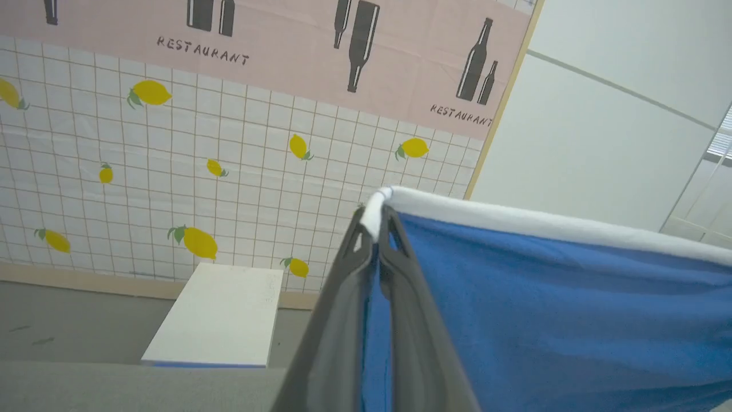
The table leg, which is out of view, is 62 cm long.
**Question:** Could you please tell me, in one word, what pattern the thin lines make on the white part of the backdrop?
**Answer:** Grid

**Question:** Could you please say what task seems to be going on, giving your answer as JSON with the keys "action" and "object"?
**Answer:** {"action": "holding up", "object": "blue cloth with a white edge"}

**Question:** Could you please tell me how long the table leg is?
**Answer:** The table leg is 62 cm long.

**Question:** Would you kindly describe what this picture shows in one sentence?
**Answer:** A dark gripper holds up a blue cloth by its white edge, in front of a backdrop printed with lemons, bottles and the word "RESTAURANT".

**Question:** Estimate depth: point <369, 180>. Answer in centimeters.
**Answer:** 71.4 cm

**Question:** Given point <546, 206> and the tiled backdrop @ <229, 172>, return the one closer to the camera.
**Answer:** the tiled backdrop @ <229, 172>

